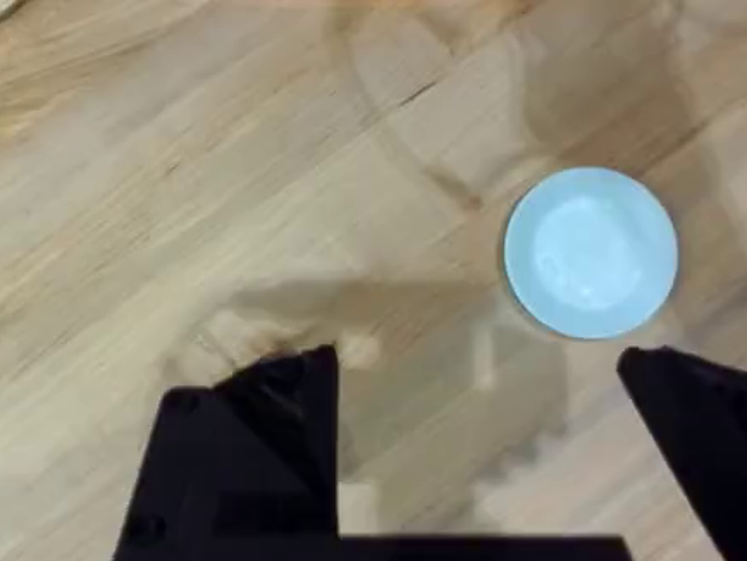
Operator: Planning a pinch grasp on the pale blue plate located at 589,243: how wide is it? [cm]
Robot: 11.3 centimetres
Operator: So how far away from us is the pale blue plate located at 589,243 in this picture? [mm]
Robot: 419 millimetres
